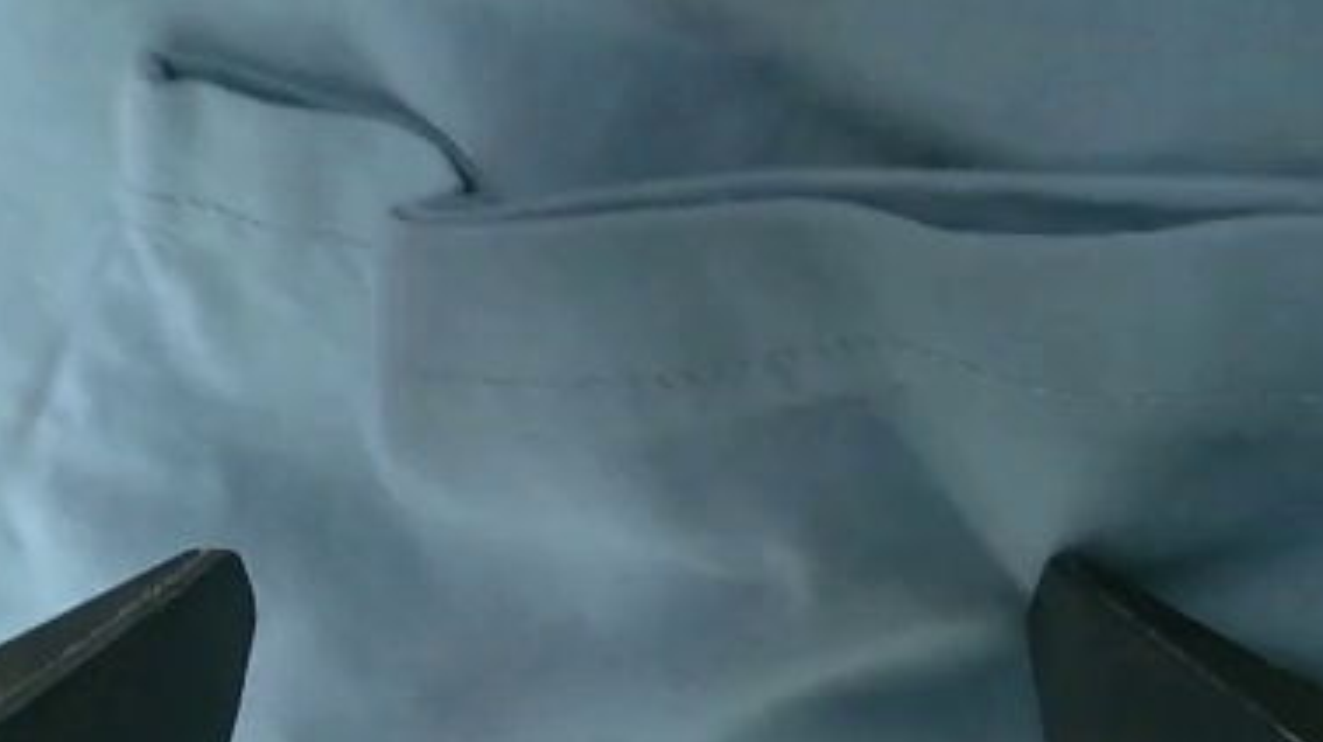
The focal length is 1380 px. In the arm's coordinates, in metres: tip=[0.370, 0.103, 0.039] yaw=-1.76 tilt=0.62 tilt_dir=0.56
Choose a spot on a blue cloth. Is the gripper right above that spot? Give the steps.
Blue cloth: at (645, 127)
Going straight down, the gripper lands at: (682, 526)
Gap right in the image ≈ -0.008 m
Gap up in the image ≈ 0.044 m
Image right, in the arm's axes = (cos(yaw), sin(yaw)) = (cos(-1.76), sin(-1.76)) = (-0.188, -0.982)
Image up, in the arm's axes = (-sin(yaw), cos(yaw)) = (0.982, -0.188)
Move = gap right × image right + gap up × image up = -0.008 × (-0.188, -0.982) + 0.044 × (0.982, -0.188) = (0.045, 0.000) m
Target = tip + move = (0.370, 0.103) + (0.045, 0.000) = (0.415, 0.103) m
Length of the move = √(0.045² + 0.000²) = 0.045 m
Lined up (within 0.02 m)? 0.045 ≥ 0.02, so no
